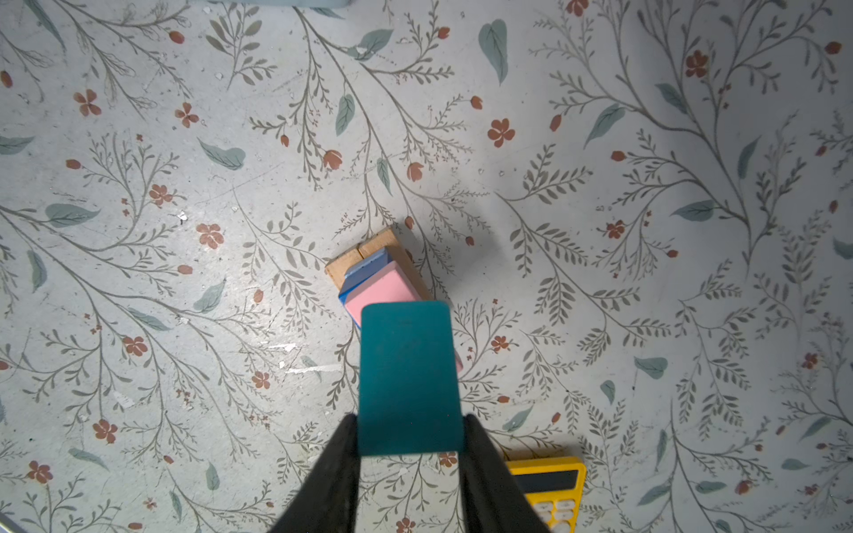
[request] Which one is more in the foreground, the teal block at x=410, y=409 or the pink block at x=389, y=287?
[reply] teal block
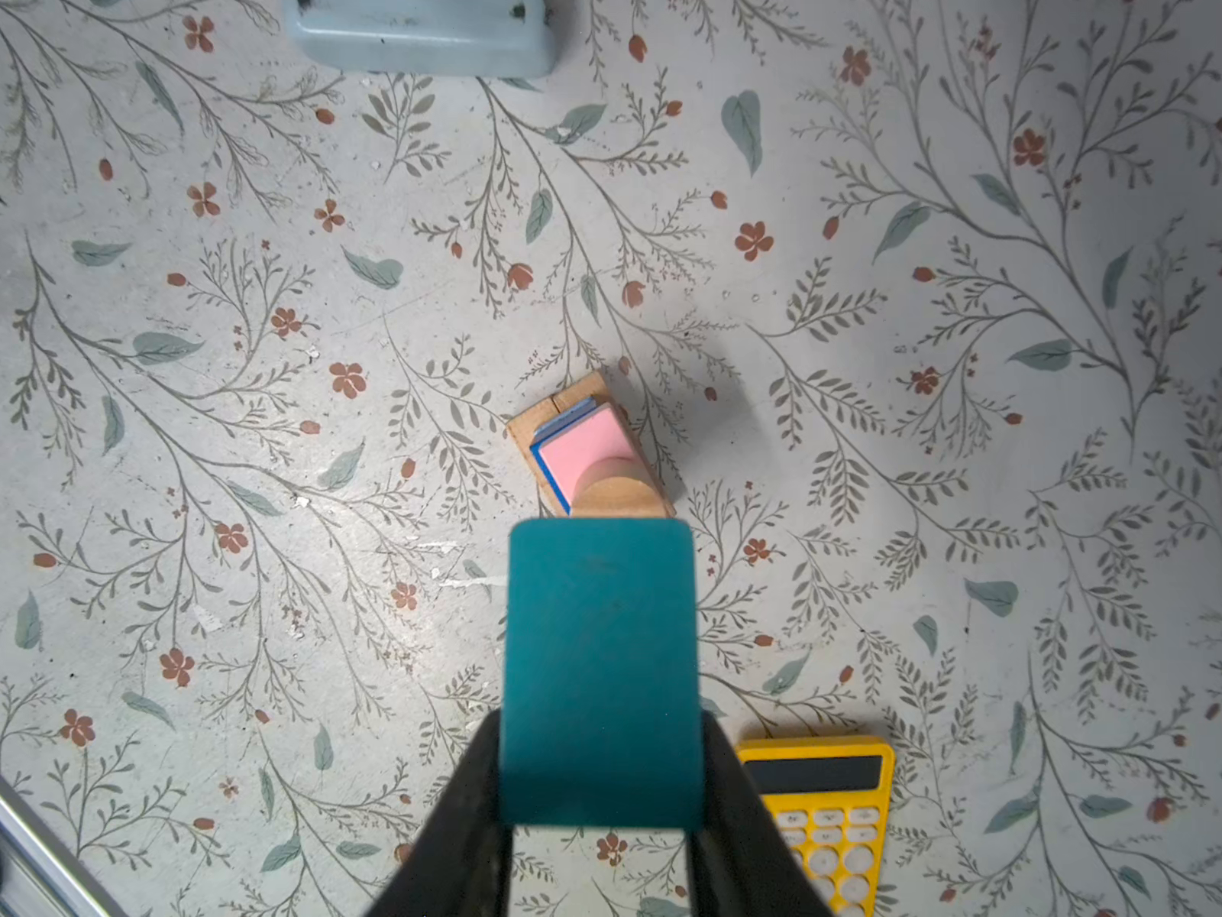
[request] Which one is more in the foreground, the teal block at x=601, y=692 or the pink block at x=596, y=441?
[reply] teal block
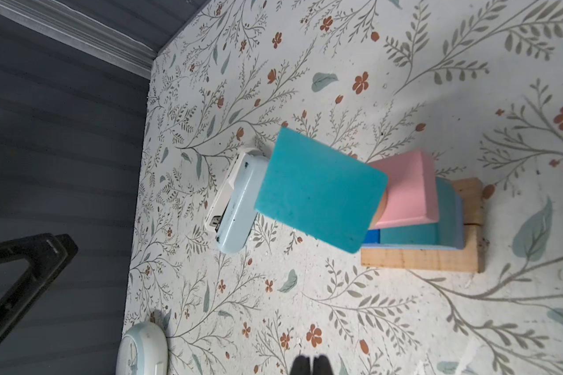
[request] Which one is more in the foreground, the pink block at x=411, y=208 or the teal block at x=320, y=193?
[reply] teal block
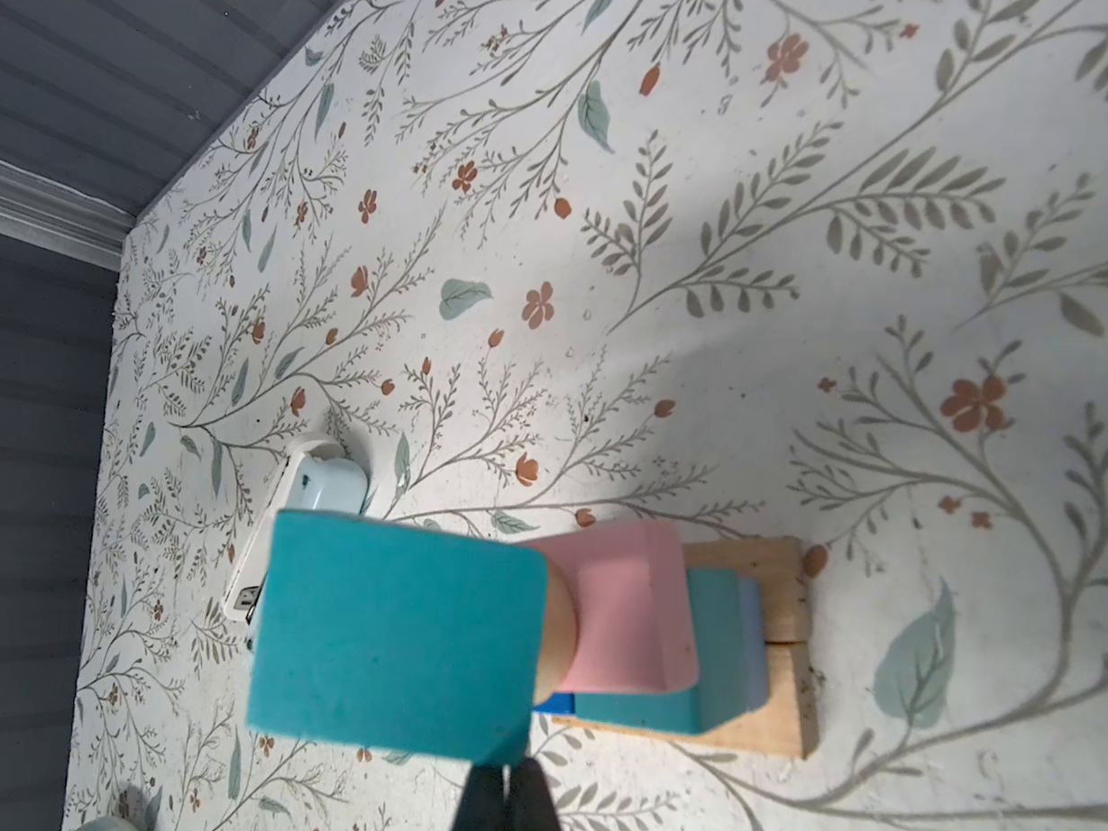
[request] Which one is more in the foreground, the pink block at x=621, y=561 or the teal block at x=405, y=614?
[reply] teal block
